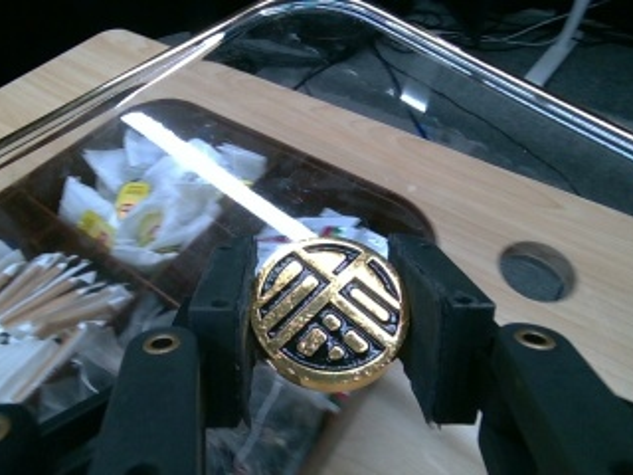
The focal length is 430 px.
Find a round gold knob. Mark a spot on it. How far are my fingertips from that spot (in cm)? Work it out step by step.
Where the fingertips would meet: pixel (320, 262), depth ~ 11.2 cm
Round gold knob: pixel (329, 319), depth ~ 8.6 cm
Ahead = object depth - fingertip depth = 8.6 - 11.2 = -2.6 cm
Right of the fingertips ~ 0.0 cm
Down from the fingertips ~ 1.0 cm
Total distance = sqrt(ahead**2 + right**2 + down**2) = sqrt((-2.6)**2 + 0.0**2 + 1.0**2) = 2.8 cm
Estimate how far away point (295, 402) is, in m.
0.192
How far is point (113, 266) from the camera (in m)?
0.254
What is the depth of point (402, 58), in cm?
164.0
